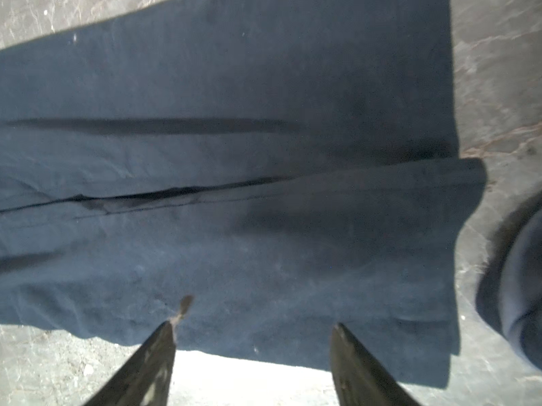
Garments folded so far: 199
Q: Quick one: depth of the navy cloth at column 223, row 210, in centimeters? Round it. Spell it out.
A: fourteen centimetres
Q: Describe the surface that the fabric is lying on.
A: The fabric is lying on a mottled, greyish surface with a worn, speckled look.
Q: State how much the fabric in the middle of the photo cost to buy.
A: The photo can't show what the fabric cost, so I can't tell.
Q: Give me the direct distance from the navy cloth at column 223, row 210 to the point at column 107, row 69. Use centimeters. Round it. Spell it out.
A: thirteen centimetres
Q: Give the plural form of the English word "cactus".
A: Cacti or cactuses
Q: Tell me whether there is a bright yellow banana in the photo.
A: No, there is no bright yellow banana in the photo.
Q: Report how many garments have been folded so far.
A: So far, 199 garments have been folded.
